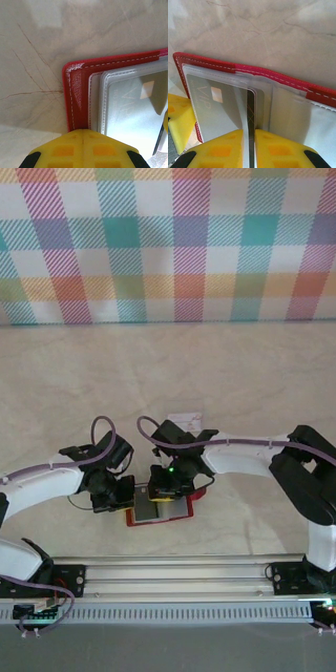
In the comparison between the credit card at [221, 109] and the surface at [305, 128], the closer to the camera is the surface at [305, 128].
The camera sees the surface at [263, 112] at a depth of 0.08 meters.
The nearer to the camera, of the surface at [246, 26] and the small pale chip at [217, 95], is the surface at [246, 26].
